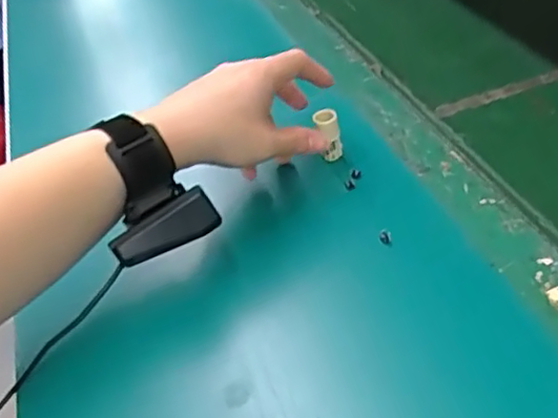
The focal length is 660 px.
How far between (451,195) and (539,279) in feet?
0.321

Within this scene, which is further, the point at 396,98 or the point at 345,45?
the point at 345,45

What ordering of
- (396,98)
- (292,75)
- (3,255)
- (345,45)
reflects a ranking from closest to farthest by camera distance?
1. (3,255)
2. (292,75)
3. (396,98)
4. (345,45)

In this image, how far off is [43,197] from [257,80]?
162mm

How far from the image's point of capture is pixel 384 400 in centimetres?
42.3

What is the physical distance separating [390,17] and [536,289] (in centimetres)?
44.3

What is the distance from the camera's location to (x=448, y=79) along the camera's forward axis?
668 mm

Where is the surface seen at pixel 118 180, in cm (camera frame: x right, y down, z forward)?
(-9.8, -1.8, 41.1)

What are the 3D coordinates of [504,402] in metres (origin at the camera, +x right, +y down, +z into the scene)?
(0.128, 0.110, 0.369)

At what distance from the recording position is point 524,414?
36.1 centimetres

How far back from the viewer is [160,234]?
42.8 cm

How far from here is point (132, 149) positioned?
40.8 cm

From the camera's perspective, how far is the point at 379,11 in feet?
2.530

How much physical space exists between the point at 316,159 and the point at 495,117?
0.158m

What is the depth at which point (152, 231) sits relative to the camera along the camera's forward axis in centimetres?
42.4

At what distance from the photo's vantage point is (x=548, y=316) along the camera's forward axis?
1.267 feet

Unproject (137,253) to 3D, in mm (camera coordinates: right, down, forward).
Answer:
(-90, 28, 425)

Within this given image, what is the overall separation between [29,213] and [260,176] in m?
0.198

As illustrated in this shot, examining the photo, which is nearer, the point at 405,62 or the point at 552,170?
the point at 552,170

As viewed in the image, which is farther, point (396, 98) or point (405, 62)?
point (405, 62)

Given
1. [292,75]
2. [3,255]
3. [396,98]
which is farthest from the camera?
[396,98]

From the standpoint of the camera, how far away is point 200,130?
1.440 ft

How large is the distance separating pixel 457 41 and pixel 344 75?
131 mm
